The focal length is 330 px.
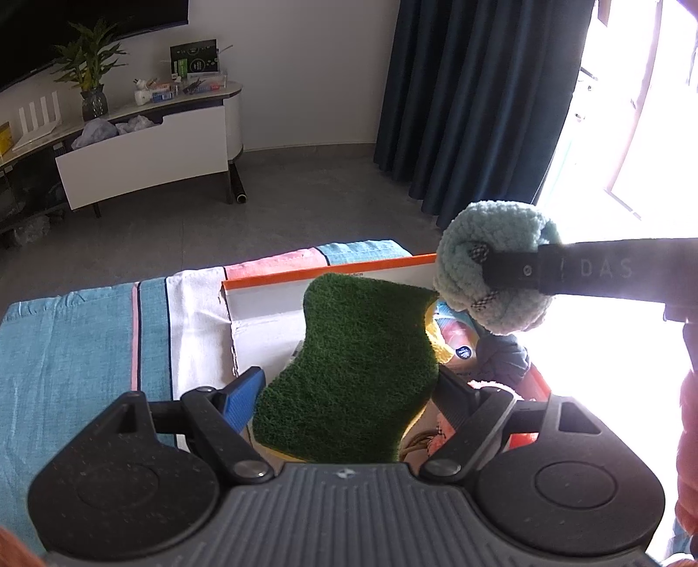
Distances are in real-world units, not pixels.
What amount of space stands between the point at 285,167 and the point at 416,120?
641 mm

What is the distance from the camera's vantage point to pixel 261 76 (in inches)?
45.23

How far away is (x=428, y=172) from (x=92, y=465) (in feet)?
4.328

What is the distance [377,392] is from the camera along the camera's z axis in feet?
0.397

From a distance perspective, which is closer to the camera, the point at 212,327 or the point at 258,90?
the point at 212,327

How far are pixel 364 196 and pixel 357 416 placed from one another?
50.58 inches

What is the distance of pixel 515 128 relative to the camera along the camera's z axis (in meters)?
0.767

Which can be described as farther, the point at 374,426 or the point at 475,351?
the point at 475,351

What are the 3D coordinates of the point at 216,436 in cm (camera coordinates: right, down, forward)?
(-3.2, 3.4, 7.0)

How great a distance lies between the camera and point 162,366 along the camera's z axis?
0.255 meters

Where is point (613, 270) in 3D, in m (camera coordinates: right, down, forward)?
(0.078, -0.008, 0.073)

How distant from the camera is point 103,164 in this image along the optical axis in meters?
0.748

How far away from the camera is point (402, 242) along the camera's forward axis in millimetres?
1100

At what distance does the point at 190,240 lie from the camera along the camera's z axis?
1.011m

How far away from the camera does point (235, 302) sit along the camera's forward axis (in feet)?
0.912

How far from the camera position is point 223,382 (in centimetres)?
25.2

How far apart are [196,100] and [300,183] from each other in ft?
1.961

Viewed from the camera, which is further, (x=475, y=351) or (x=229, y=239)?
(x=229, y=239)

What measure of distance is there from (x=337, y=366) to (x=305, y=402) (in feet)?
0.066

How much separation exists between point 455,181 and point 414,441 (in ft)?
3.340

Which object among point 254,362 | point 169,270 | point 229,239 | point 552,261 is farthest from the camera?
point 229,239

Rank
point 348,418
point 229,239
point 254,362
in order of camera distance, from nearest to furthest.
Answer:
point 348,418 < point 254,362 < point 229,239

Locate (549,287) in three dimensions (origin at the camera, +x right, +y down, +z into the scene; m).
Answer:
(0.069, -0.003, 0.098)
